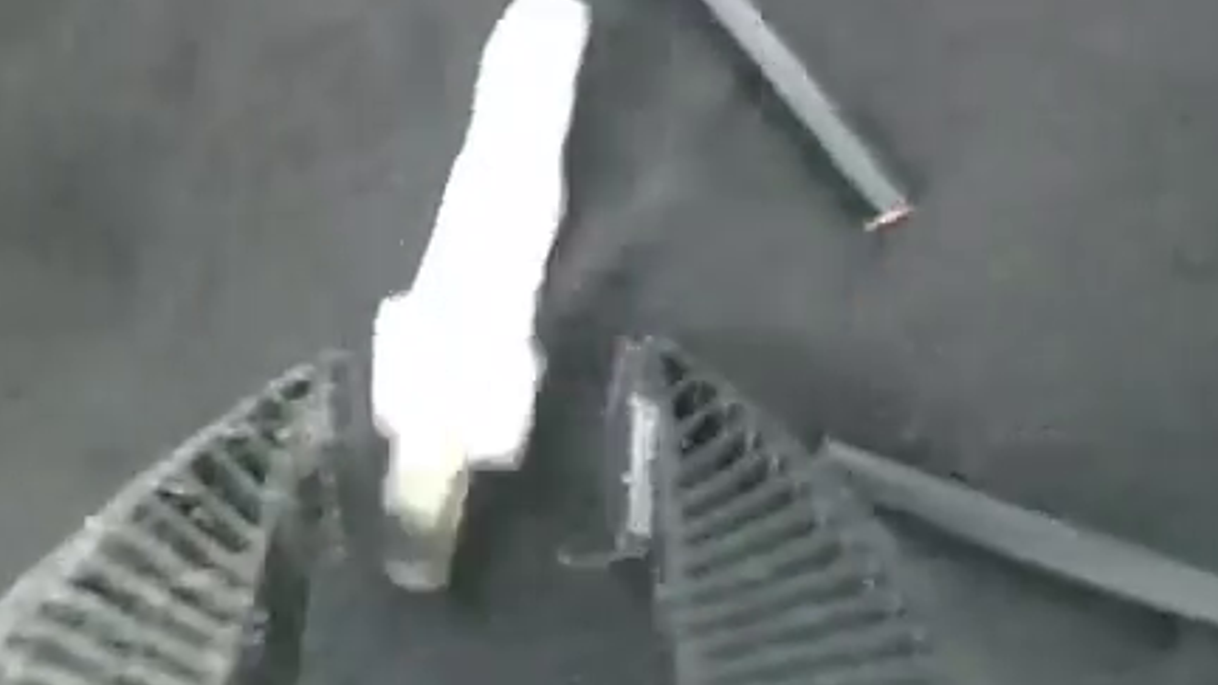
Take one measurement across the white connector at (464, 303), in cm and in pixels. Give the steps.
Real size ≈ 6.2 cm
Endpoints: (426, 586), (504, 8)
Size in the image = √((504 - 426)² + (586 - 8)²) = 583 px
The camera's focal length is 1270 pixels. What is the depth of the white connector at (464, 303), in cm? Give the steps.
Distance from the camera = focal length · real size / size in the image = 1270 · 6.2 / 583 = 13.5 cm
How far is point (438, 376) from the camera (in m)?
0.124
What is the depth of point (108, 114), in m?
0.140
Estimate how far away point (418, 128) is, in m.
0.138
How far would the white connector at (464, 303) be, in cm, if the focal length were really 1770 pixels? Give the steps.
Distance from the camera = focal length · real size / size in the image = 1770 · 6.2 / 583 = 18.8 cm
